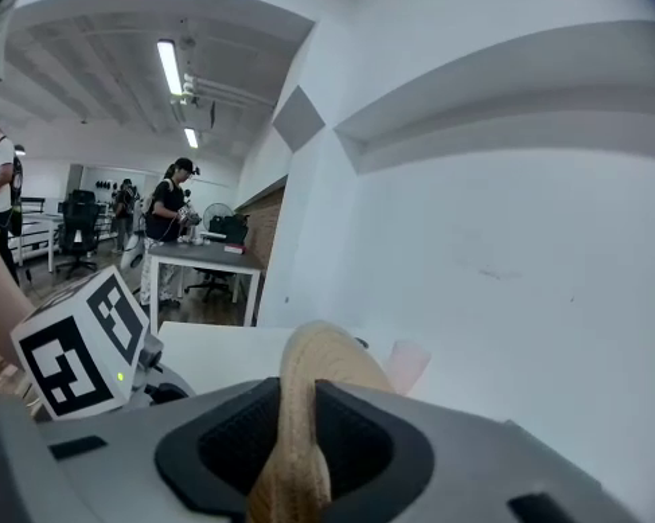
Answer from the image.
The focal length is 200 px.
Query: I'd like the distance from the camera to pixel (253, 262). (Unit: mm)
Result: 1556
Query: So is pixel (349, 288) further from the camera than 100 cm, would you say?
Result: No.
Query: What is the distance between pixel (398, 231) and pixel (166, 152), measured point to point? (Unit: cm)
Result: 547.7
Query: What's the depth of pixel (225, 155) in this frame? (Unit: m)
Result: 4.285
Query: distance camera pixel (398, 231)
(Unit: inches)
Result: 24.5
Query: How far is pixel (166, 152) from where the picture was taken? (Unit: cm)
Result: 355.0
